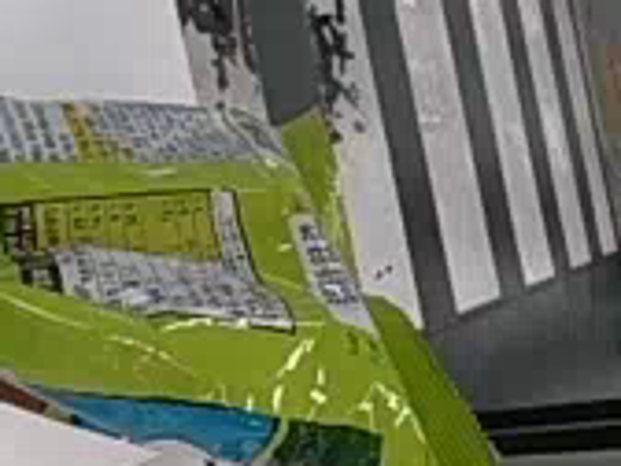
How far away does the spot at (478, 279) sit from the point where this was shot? 3.31 m.
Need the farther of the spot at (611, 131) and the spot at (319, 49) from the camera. The spot at (611, 131).
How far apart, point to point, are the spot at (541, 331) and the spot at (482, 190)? 0.83 m.
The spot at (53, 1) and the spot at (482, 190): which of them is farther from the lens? The spot at (482, 190).
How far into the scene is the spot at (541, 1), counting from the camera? 5.28 m.
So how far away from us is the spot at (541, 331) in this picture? 3.94 m.
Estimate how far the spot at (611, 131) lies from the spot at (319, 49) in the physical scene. 4.40 m.
